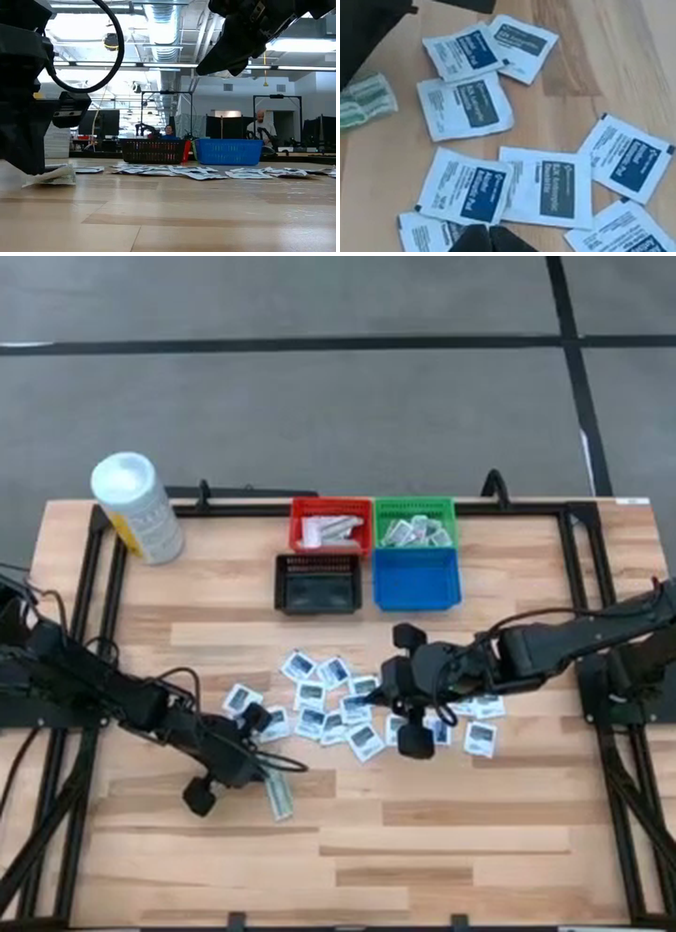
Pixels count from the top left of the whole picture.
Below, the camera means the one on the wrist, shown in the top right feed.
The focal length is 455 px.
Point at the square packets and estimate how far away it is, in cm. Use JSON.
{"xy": [536, 185], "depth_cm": 27.5}
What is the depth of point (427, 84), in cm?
31.6
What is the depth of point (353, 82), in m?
0.316
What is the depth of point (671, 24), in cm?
34.6
